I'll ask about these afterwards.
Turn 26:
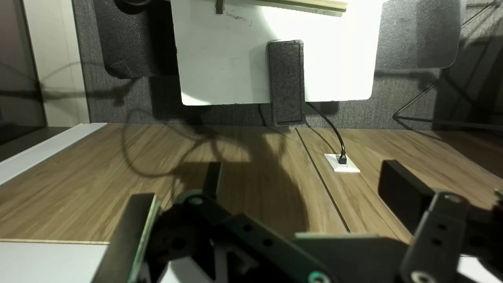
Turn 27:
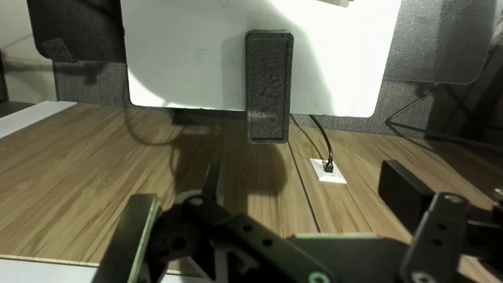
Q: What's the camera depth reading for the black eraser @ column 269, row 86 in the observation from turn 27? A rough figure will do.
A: 33 centimetres
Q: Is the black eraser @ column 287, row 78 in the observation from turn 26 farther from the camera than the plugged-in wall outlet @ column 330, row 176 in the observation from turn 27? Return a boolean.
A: false
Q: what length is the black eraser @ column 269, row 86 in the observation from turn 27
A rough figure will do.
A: 13 centimetres
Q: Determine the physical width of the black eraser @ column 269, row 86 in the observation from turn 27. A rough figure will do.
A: 5 centimetres
